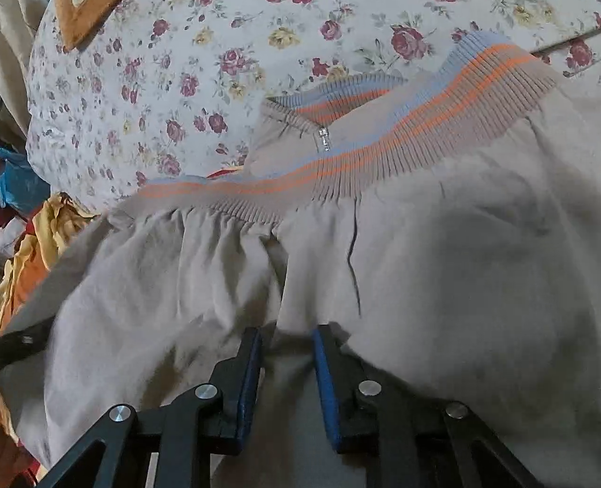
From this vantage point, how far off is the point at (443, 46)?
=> About 0.154 meters.
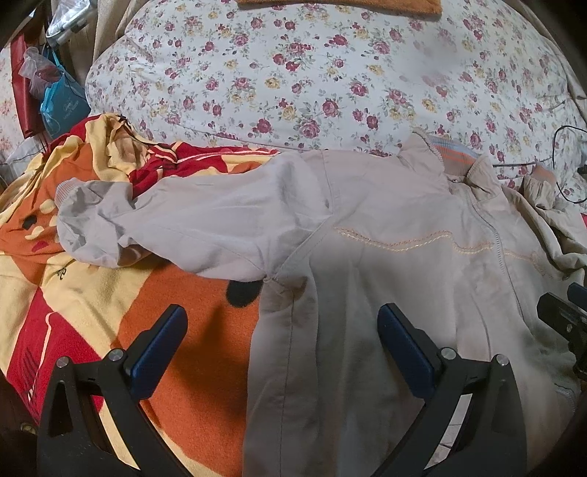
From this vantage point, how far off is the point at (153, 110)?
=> About 0.360 meters.
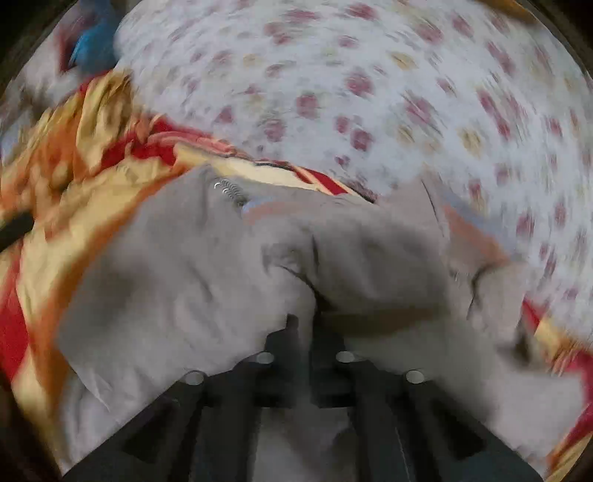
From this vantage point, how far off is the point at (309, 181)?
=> About 0.216 meters.
